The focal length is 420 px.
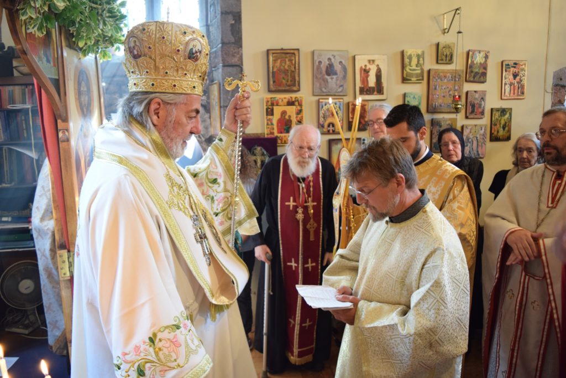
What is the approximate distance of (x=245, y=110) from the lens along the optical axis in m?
2.14

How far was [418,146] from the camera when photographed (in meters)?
2.85

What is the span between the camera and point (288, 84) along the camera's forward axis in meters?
4.74

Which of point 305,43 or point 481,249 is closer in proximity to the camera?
point 481,249

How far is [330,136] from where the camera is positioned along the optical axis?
4.94 meters

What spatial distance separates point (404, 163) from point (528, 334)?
148 centimetres

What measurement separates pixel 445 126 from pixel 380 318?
420cm

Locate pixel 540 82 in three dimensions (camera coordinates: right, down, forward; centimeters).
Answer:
(342, -141, 557)

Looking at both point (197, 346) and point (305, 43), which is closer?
point (197, 346)

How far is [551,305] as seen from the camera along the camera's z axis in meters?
2.22

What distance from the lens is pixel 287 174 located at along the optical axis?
3703 millimetres

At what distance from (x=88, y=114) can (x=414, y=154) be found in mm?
2410

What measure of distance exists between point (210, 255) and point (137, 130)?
0.60m

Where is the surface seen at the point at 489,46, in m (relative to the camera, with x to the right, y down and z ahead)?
(2.62, -1.80, 5.32)

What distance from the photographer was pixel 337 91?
16.1 ft

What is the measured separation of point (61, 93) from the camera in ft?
8.71

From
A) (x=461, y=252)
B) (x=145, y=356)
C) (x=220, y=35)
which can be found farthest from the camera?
(x=220, y=35)

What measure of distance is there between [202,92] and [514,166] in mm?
3622

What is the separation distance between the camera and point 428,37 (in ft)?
16.7

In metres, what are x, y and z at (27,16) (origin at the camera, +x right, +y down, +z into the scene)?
(-1.29, -0.87, 2.12)

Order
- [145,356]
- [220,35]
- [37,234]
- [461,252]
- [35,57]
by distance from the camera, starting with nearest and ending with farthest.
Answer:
[145,356] < [461,252] < [35,57] < [37,234] < [220,35]

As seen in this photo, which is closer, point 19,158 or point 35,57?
point 35,57

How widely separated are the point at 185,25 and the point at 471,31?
4.56 m
